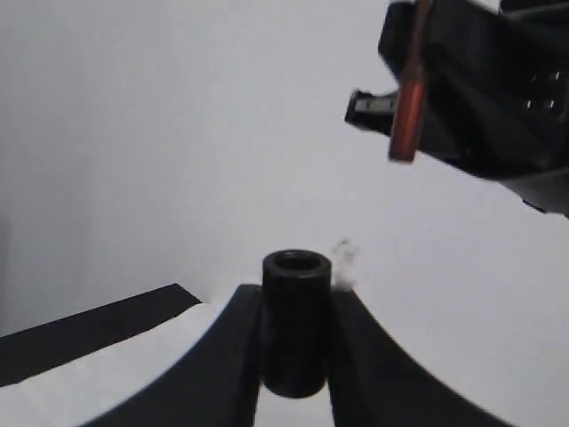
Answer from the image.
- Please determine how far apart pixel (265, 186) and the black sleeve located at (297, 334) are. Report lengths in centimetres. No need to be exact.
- 59 centimetres
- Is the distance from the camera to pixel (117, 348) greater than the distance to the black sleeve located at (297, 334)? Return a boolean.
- True
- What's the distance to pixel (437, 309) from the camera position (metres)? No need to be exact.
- 0.59 metres
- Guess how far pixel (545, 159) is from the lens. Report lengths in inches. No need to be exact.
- 6 inches
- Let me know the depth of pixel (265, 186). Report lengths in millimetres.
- 695 millimetres
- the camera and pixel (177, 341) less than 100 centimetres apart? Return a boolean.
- True
